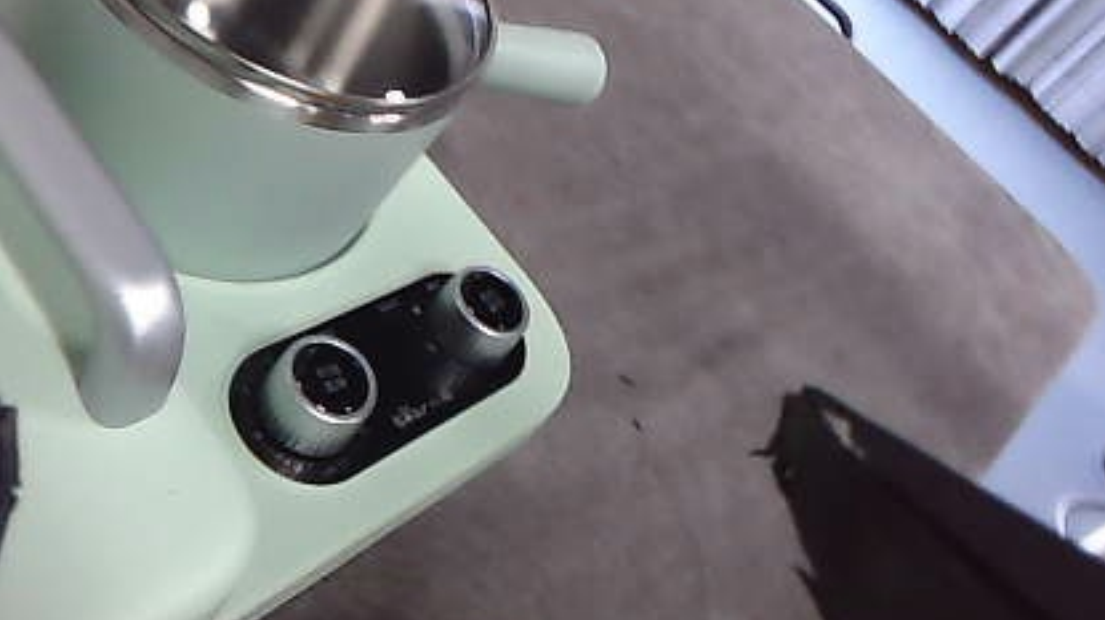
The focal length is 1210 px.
Right or left: which direction should I push the knob near (318, 392) to widen its gap from the photo's centre line? -> left
For a grab at the centre of this view, which way would the grab be too far relative to the knob near (318, 392), left or right? -> right
